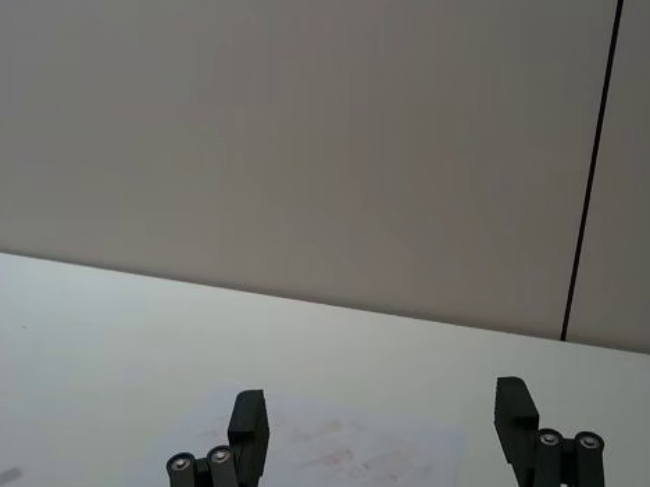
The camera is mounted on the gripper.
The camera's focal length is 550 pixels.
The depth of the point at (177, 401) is 430 mm.
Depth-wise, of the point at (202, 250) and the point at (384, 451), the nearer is the point at (384, 451).
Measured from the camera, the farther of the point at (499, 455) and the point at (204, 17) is the point at (204, 17).
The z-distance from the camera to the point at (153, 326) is 535 mm.
